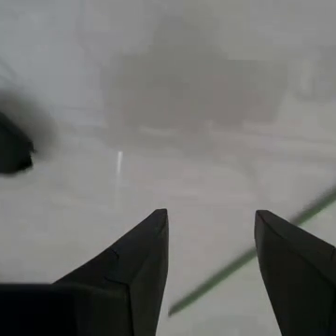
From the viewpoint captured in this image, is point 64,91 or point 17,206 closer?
point 64,91

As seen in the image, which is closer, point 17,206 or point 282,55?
point 282,55

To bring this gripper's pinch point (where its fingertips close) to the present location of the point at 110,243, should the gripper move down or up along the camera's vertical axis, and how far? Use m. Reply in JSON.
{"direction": "down", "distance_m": 0.032}

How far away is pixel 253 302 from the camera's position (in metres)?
0.223

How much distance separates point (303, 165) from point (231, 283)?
0.330 feet

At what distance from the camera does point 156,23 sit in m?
0.152

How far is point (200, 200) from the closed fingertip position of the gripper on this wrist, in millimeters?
83

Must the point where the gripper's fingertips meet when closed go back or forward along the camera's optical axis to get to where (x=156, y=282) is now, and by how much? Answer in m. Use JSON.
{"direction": "back", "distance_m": 0.028}

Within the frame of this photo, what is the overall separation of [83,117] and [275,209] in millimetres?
130

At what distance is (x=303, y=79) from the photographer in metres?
0.157

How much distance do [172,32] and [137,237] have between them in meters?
0.113

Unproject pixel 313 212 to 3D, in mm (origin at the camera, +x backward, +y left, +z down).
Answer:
(-190, -93, 28)

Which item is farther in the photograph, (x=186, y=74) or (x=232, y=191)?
(x=232, y=191)

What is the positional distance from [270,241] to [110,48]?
0.409ft

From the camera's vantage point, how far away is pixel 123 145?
0.179 m

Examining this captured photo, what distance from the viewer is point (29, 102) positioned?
17.2cm

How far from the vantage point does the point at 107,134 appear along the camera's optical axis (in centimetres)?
17.7

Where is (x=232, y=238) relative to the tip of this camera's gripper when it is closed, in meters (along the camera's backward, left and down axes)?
(-0.093, -0.027, 0.028)

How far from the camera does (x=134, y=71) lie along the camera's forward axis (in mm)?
162

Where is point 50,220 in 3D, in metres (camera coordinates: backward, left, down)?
(-0.204, 0.077, 0.035)

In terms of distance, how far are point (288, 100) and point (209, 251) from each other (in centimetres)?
11.1

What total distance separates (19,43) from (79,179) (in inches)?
3.17

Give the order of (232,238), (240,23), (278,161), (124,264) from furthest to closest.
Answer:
1. (232,238)
2. (278,161)
3. (240,23)
4. (124,264)

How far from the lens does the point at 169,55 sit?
0.517ft

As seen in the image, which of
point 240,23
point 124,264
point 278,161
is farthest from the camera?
point 278,161

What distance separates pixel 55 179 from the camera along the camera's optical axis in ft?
0.628

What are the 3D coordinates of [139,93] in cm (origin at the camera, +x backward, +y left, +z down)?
(-16.7, 1.5, -4.0)
